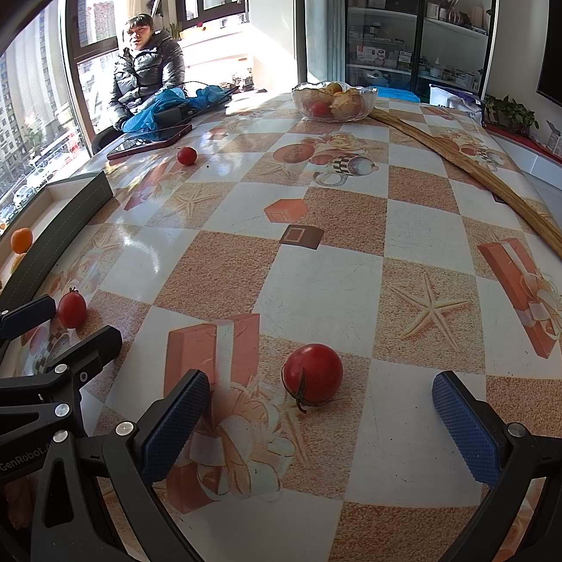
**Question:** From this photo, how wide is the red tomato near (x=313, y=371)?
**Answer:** Roughly 0.9 inches.

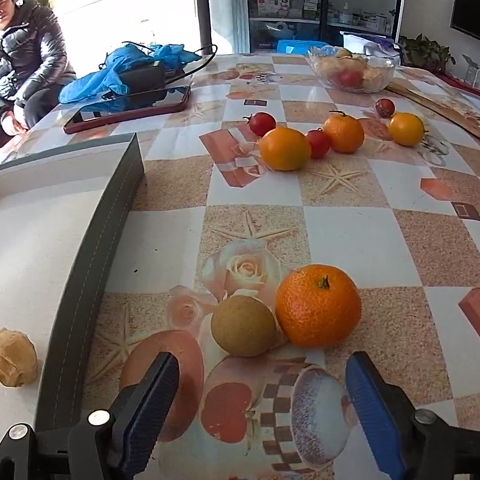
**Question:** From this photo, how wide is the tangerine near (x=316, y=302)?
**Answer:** Roughly 1.4 inches.

